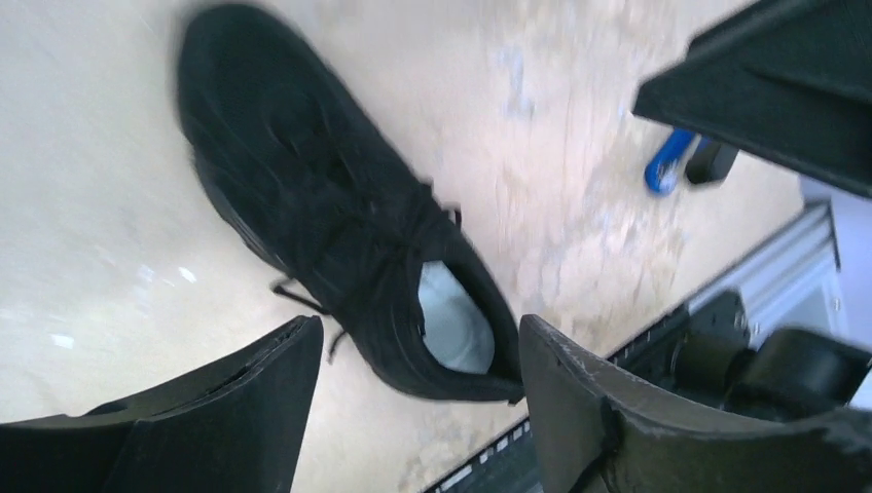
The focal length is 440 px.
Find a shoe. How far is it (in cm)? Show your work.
Position in the image: (339, 205)
Edges: (182, 38), (494, 401)
Size in the image = sqrt((494 - 182)^2 + (401 - 38)^2) = 479 px
Real size: about 24.1 cm
Depth = focal length * real size / size in the image = 440 * 24.1 / 479 = 22.1 cm
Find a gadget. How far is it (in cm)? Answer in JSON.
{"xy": [668, 164], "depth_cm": 42.1}
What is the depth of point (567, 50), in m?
0.371
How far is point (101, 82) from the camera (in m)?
0.243
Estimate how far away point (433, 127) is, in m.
0.327
